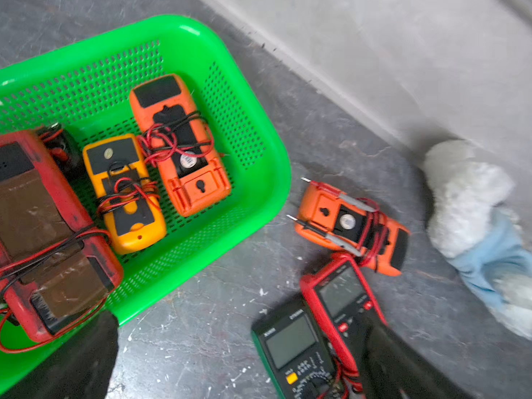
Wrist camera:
Relative to the TCP, is the dark green multimeter at (x=286, y=334) off to the right?
Yes
If the end effector travels 10 centimeters straight along where it's pointed, does it stop short of the orange meter at (x=175, y=140)?
Yes
Figure out the distance from the fingertips to the red meter at (x=337, y=292). Answer in cm.
Something like 27.8 centimeters.
What's the approach distance from the fingertips to the dark green multimeter at (x=286, y=334), in cm?
That'd be 14.1 centimeters.
The dark green multimeter at (x=286, y=334): how far above or below the gripper axis, as the wrist camera sees it, in cm?
Offset is 22.3 centimeters down.
